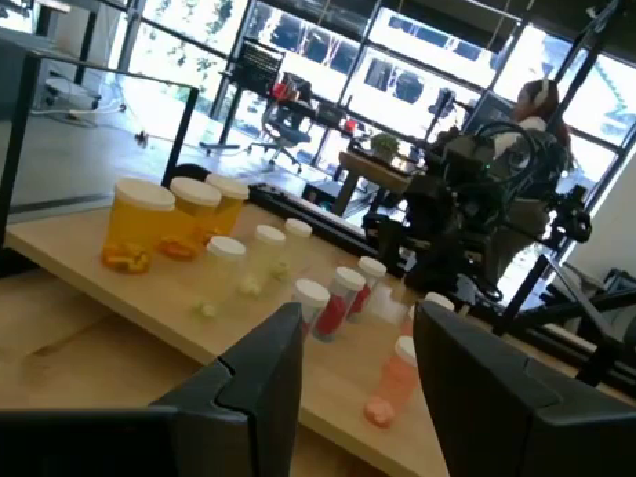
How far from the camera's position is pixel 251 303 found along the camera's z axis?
1.240 feet

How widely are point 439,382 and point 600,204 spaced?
299.9 cm

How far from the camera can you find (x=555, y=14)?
2640 millimetres

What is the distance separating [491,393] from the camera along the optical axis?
6.7cm

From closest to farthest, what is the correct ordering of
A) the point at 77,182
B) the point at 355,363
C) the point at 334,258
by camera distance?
1. the point at 355,363
2. the point at 334,258
3. the point at 77,182

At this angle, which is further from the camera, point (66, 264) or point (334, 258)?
point (334, 258)

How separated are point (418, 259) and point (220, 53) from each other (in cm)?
258.3

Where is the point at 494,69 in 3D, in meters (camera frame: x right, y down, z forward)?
(1.060, -1.013, 2.676)

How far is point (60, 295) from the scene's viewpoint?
350 millimetres

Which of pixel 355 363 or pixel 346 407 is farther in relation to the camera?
pixel 355 363

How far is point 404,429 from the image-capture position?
1.013 feet

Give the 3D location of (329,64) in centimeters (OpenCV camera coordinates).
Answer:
(7.0, -108.0, 277.2)

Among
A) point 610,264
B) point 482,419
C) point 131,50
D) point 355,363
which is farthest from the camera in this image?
point 131,50

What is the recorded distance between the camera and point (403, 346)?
0.951ft

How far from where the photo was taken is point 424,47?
2.74 m

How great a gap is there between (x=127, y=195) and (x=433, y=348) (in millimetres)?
294

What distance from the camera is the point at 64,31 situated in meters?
2.67

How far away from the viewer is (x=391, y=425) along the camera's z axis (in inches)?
12.09

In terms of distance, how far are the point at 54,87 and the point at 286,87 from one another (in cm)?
138.2

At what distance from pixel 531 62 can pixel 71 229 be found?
295.9 cm

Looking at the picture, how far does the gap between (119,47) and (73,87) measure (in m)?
0.44

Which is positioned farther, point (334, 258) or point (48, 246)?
point (334, 258)

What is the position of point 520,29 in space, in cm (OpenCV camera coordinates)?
(119.8, -123.3, 263.0)
